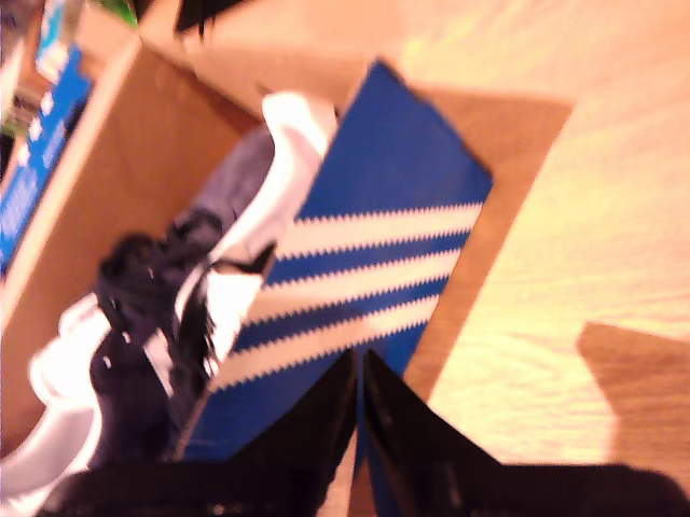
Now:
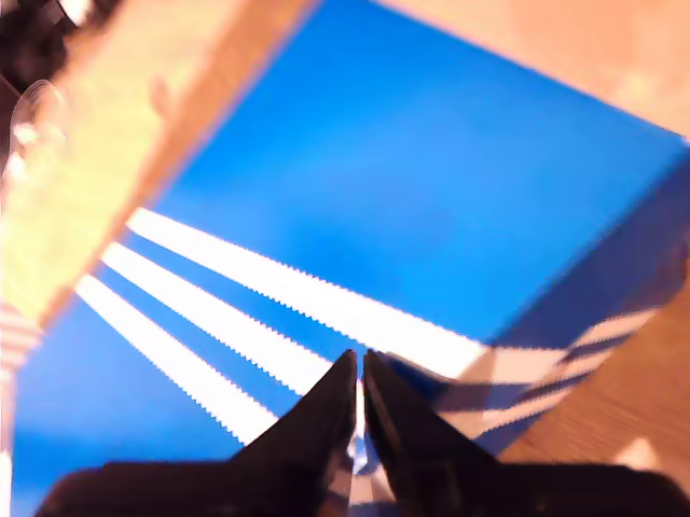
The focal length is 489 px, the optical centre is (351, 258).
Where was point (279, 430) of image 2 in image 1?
on the gripper
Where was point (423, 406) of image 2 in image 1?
on the gripper
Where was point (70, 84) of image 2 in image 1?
out of view
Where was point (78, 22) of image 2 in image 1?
out of view
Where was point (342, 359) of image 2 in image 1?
on the gripper
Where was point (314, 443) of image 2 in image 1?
on the gripper
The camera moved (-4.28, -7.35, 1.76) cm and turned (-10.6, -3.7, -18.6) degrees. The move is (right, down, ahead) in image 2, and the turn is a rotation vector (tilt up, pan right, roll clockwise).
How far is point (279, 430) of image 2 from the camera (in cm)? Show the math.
In image 1: it moves with the camera, so can't triangulate
Depth ≈ 8.9 cm
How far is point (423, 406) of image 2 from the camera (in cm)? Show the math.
In image 1: it moves with the camera, so can't triangulate
Depth ≈ 9.7 cm
